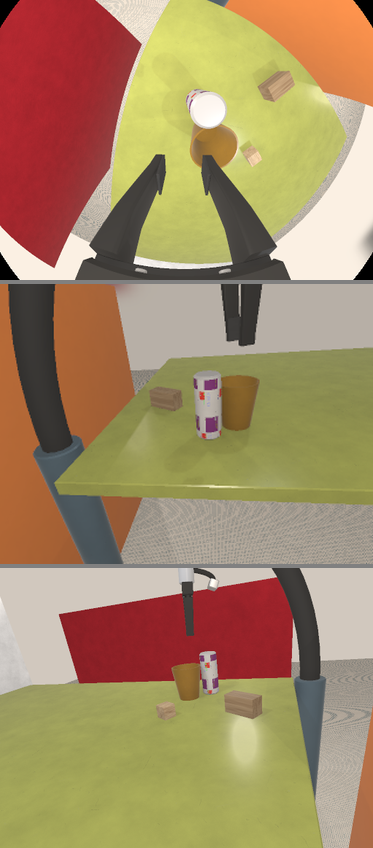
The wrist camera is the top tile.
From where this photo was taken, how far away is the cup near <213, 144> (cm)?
Approx. 31.9 cm

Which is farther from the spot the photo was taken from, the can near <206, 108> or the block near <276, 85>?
The block

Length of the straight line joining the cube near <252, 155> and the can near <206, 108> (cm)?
Approx. 22.6 cm

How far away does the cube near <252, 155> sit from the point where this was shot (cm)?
Approx. 32.8 cm

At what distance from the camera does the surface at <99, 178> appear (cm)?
Approx. 111.0 cm

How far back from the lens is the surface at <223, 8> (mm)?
Approx. 210 mm

